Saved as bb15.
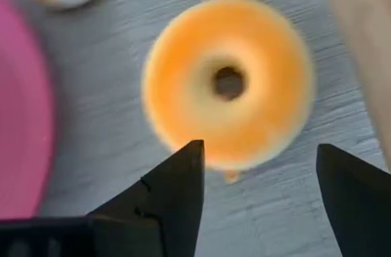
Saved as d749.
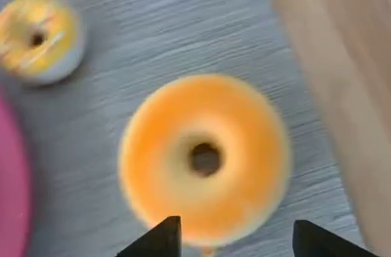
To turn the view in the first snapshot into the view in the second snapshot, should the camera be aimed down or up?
up
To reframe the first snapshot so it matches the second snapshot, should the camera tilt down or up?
up
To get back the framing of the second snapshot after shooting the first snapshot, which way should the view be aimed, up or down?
up
